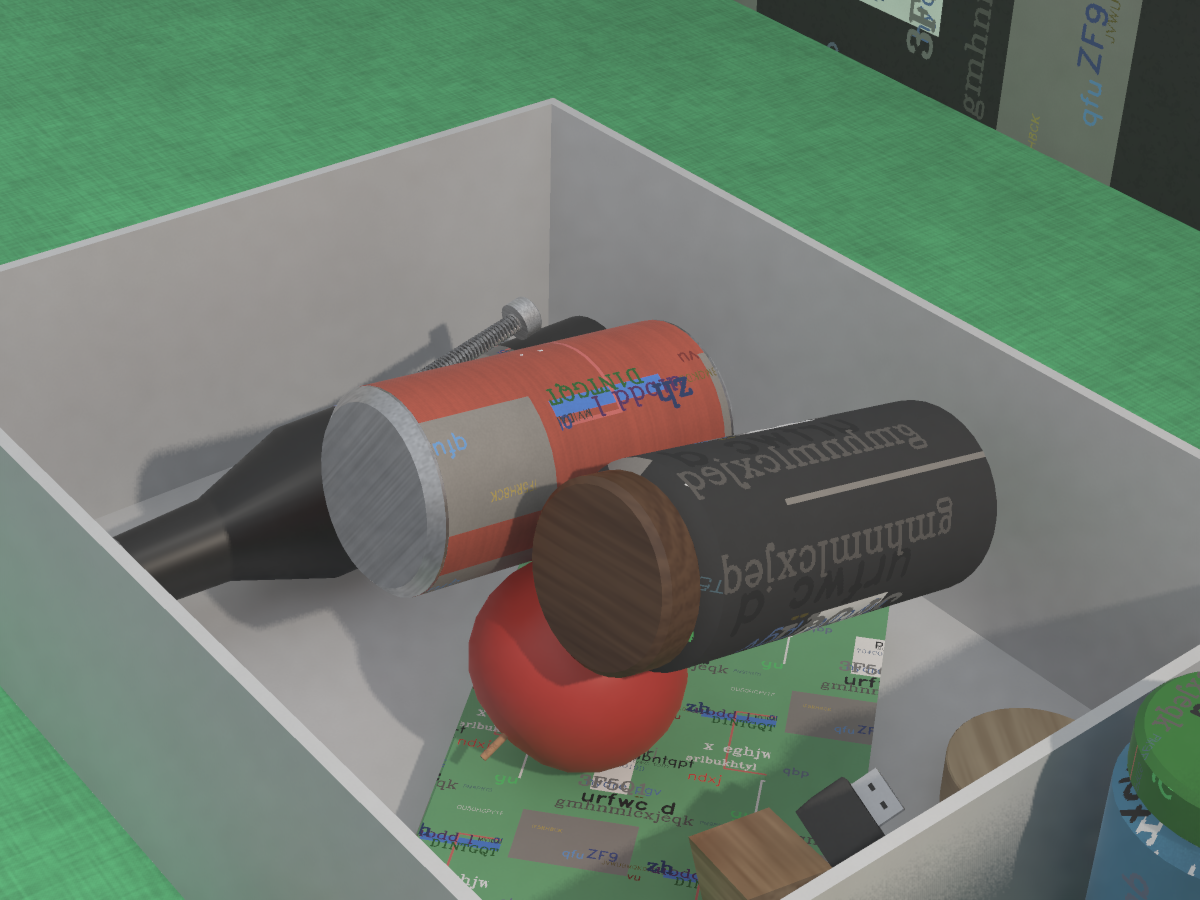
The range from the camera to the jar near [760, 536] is 23 in.
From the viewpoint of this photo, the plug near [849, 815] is 23 in away.
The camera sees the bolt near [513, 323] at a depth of 32 in.
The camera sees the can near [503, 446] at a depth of 24 in.
